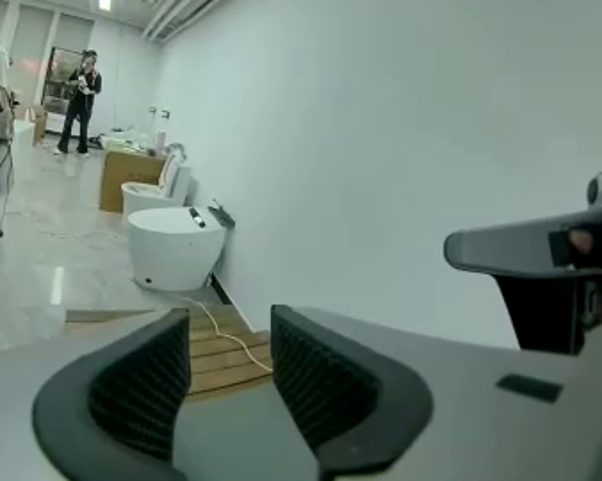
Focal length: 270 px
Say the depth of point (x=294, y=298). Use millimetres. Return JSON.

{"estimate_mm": 1366}

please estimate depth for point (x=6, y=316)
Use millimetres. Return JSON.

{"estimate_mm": 832}

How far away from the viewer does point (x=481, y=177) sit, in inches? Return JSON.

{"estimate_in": 31.2}

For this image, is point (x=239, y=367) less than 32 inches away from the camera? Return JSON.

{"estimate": false}

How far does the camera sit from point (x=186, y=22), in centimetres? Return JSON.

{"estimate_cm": 270.3}

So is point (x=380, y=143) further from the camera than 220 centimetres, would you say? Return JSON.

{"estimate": false}

